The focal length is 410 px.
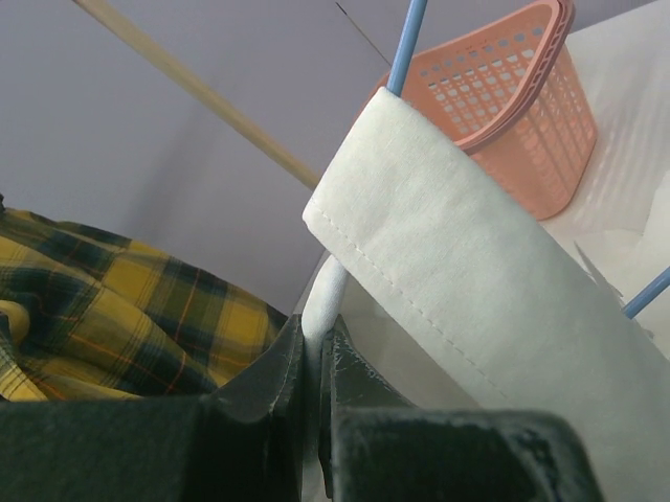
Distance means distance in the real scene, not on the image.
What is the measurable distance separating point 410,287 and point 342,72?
89.0 centimetres

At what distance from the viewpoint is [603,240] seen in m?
0.420

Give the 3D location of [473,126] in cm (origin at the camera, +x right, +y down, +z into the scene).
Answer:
(20.9, -20.1, 63.3)

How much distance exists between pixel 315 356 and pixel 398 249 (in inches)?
1.49

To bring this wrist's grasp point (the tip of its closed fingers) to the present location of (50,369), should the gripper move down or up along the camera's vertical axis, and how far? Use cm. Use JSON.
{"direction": "down", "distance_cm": 5.7}

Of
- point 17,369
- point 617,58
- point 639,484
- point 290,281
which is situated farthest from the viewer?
point 290,281

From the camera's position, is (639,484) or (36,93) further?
(36,93)

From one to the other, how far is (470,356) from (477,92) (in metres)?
0.574

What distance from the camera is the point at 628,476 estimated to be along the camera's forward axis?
0.083m

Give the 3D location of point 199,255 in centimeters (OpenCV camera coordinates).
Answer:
(-25.4, 0.2, 73.3)

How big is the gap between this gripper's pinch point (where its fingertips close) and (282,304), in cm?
69.0

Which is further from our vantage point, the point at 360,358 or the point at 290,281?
the point at 290,281

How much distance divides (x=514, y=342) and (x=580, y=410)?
0.063ft

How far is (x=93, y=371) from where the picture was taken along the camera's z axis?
11.95 inches

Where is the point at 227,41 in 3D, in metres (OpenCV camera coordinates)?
(-0.207, -0.392, 0.741)

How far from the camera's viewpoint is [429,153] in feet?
0.307

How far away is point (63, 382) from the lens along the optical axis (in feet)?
0.820

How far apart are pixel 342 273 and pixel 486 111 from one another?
575mm

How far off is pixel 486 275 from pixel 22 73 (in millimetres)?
745

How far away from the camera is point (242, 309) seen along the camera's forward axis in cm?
49.5

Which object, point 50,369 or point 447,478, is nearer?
point 447,478

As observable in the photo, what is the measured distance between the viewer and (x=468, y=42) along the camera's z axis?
1.674ft

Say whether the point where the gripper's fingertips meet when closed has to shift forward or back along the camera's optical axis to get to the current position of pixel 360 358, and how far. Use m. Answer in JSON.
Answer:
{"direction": "back", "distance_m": 0.047}

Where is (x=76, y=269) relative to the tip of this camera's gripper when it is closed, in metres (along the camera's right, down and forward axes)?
(-0.228, -0.012, 0.213)

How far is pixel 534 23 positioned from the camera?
0.440m

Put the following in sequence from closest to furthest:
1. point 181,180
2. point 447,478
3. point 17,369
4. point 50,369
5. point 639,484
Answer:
point 447,478
point 639,484
point 17,369
point 50,369
point 181,180

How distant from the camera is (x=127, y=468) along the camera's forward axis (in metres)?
0.031
